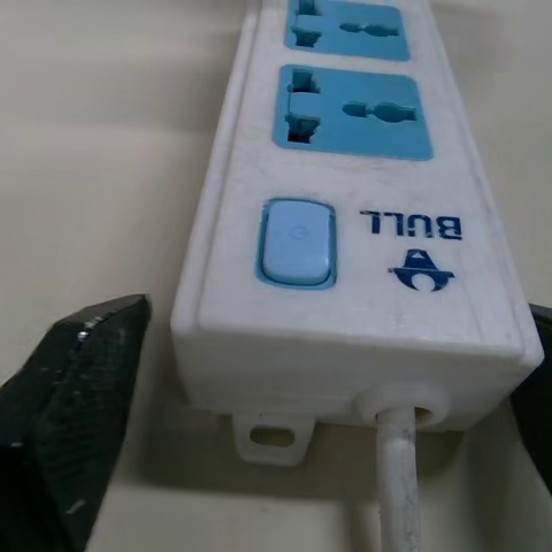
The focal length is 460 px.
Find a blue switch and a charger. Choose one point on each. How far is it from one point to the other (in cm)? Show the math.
Blue switch: pixel (298, 227), depth ~ 7.7 cm
Charger: pixel (349, 293), depth ~ 7.0 cm
Gap across the image ~ 1.3 cm
Depth gap = 7.7 - 7.0 = 0.7 cm
Total distance = sqrt(gap across the image**2 + depth gap**2) = sqrt(1.3**2 + 0.7**2) = 1.5 cm
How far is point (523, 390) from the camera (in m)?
0.082
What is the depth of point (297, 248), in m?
0.075
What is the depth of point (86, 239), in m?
0.113
